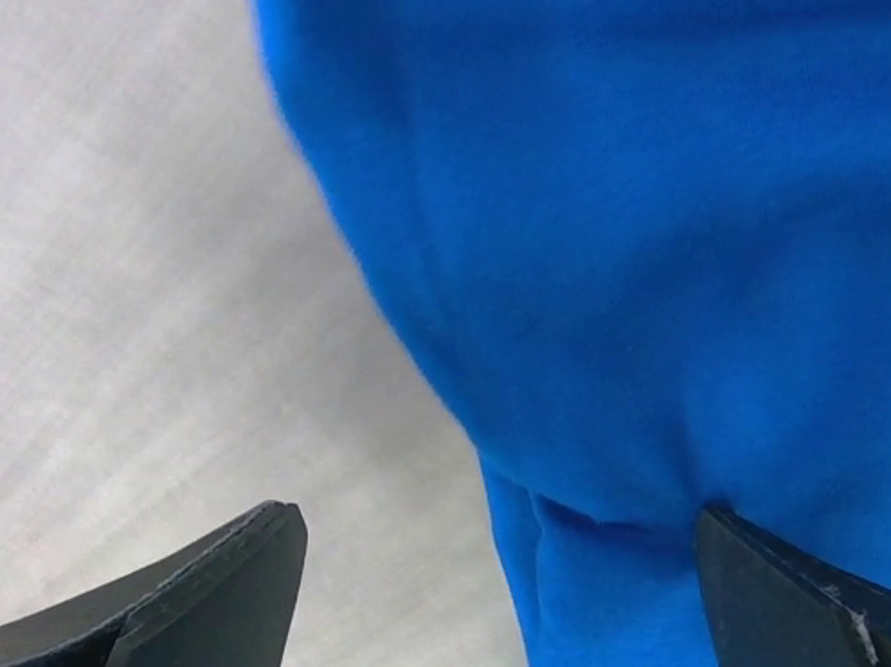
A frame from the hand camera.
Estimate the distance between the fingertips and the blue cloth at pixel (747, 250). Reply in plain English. Distance is 72 millimetres.
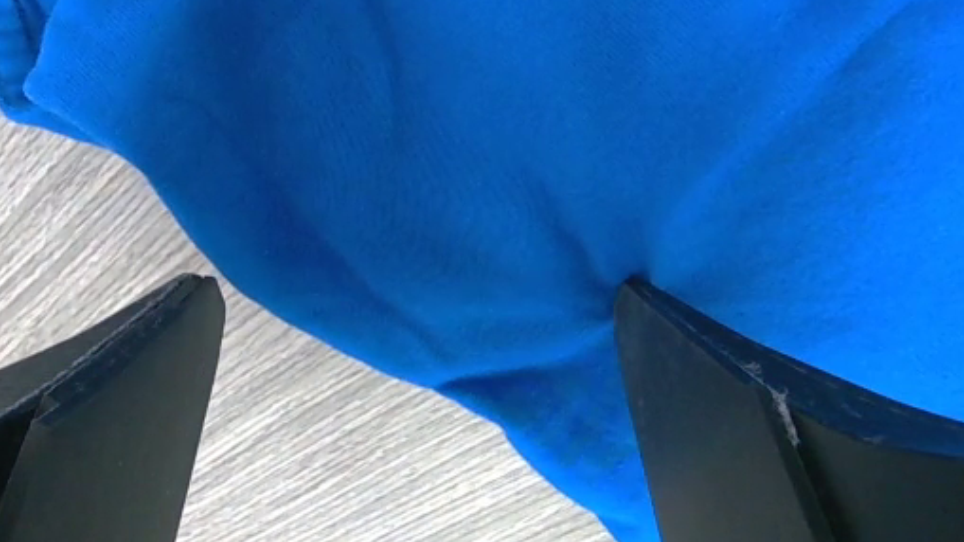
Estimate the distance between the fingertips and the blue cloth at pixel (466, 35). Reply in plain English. Distance is 52 millimetres.
